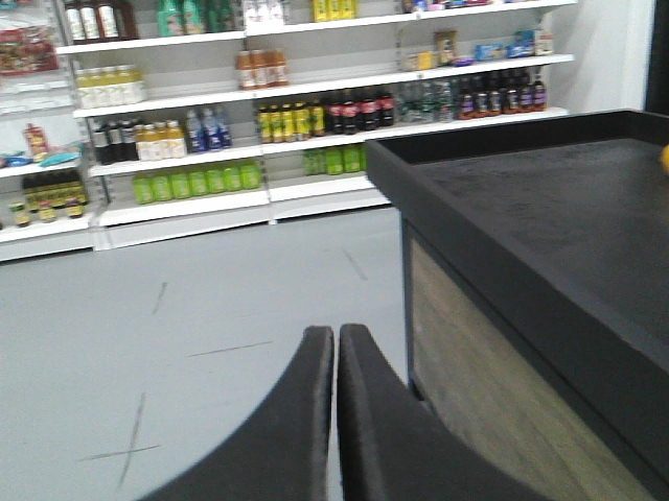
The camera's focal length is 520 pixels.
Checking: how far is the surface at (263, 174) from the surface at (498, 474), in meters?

3.18

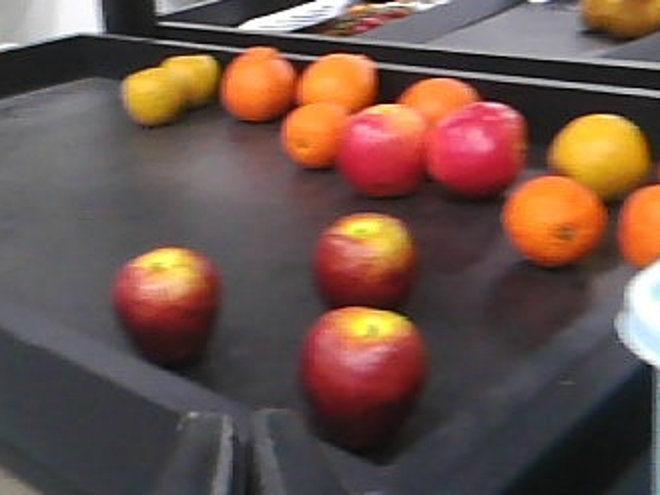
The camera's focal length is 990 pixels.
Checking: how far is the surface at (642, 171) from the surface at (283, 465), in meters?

0.90

